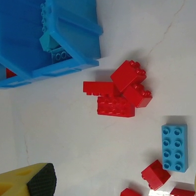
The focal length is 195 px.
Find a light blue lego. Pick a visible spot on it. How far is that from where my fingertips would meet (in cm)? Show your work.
Where the fingertips would meet: pixel (124, 172), depth ≈ 9.4 cm
Light blue lego: pixel (175, 147), depth ≈ 26.6 cm
Forward = object depth - fingertip depth = 26.6 - 9.4 = 17.2 cm
Right of the fingertips ≈ 7.2 cm
Down from the fingertips ≈ 2.6 cm
Total distance = sqrt(forward^2 + right^2 + down^2) = sqrt(17.2^2 + 7.2^2 + 2.6^2) = 18.8 cm
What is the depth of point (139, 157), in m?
0.32
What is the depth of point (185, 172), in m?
0.27
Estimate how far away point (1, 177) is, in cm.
7.5
